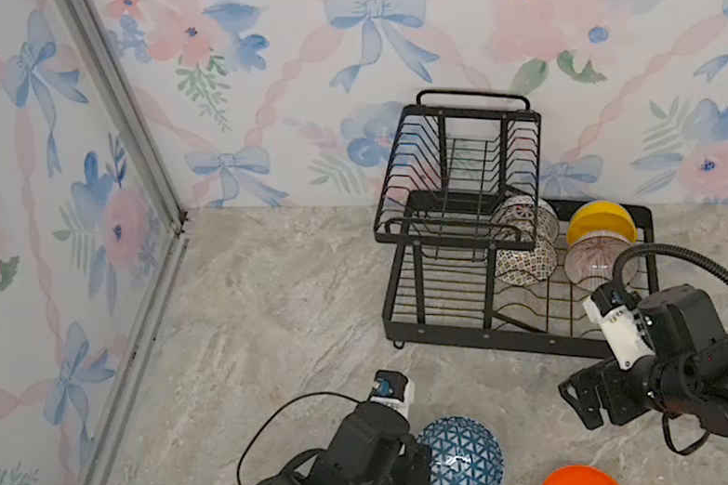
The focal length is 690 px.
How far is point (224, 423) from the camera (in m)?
0.973
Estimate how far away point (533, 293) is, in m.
1.099
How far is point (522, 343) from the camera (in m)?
0.995
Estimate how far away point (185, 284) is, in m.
1.135
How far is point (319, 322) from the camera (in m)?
1.080
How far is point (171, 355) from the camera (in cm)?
104.8
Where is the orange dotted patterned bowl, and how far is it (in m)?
(536, 264), 1.122 m
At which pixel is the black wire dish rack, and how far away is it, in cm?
(478, 260), 90.3 cm
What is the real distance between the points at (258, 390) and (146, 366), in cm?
19.3
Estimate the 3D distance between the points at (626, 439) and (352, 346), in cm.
42.3
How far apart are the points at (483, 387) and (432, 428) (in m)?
0.187
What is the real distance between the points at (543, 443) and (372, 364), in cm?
27.7
